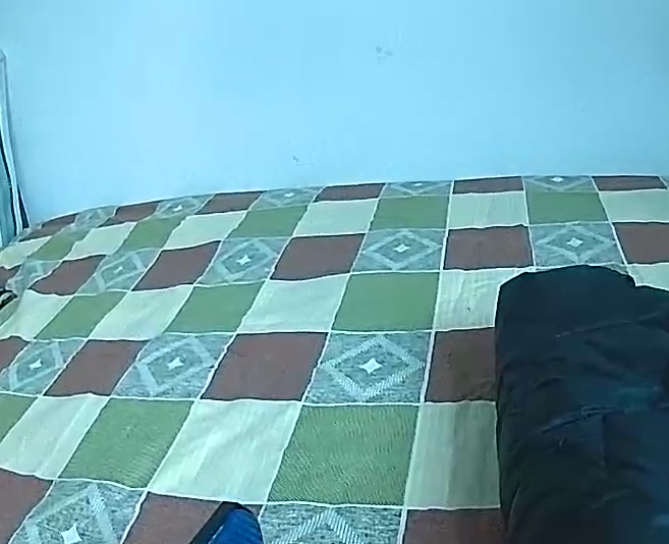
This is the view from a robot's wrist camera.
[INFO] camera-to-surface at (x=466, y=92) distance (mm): 873
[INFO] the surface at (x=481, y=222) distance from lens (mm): 758
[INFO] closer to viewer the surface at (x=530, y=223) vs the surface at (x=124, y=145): surface at (x=530, y=223)
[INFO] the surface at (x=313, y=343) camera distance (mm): 574
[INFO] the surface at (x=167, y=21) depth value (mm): 955
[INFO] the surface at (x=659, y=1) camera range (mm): 723
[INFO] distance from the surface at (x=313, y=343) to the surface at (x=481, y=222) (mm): 299
